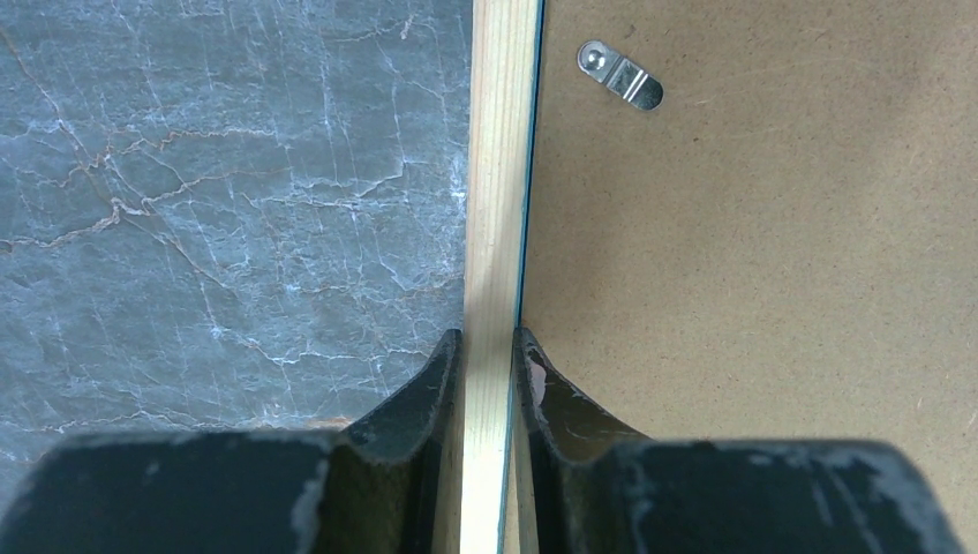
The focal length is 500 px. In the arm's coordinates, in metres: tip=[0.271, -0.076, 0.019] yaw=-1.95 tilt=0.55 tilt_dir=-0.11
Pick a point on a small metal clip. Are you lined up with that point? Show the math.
Small metal clip: at (609, 68)
Spot straight below the gripper: (491, 337)
Gap right in the picture ≈ 0.031 m
Gap up in the picture ≈ 0.075 m
Picture right, in the arm's axes = (cos(yaw), sin(yaw)) = (cos(-1.95), sin(-1.95)) = (-0.370, -0.929)
Picture up, in the arm's axes = (-sin(yaw), cos(yaw)) = (0.929, -0.370)
Move = gap right × picture right + gap up × picture up = 0.031 × (-0.370, -0.929) + 0.075 × (0.929, -0.370) = (0.058, -0.057) m
Goal = tip + move = (0.271, -0.076) + (0.058, -0.057) = (0.329, -0.133) m
Length of the move = √(0.058² + (-0.057)²) = 0.081 m
Lined up (within 0.02 m)? 0.081 ≥ 0.02, so no
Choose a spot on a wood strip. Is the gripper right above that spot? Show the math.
Wood strip: at (494, 141)
Spot straight below the gripper: (491, 337)
Gap right in the picture ≈ 0.002 m
Gap up in the picture ≈ 0.058 m
Picture right, in the arm's axes = (cos(yaw), sin(yaw)) = (cos(-1.95), sin(-1.95)) = (-0.370, -0.929)
Picture up, in the arm's axes = (-sin(yaw), cos(yaw)) = (0.929, -0.370)
Move = gap right × picture right + gap up × picture up = 0.002 × (-0.370, -0.929) + 0.058 × (0.929, -0.370) = (0.053, -0.023) m
Goal = tip + move = (0.271, -0.076) + (0.053, -0.023) = (0.324, -0.099) m
Length of the move = √(0.053² + (-0.023)²) = 0.058 m
Lined up (within 0.02 m)? 0.058 ≥ 0.02, so no
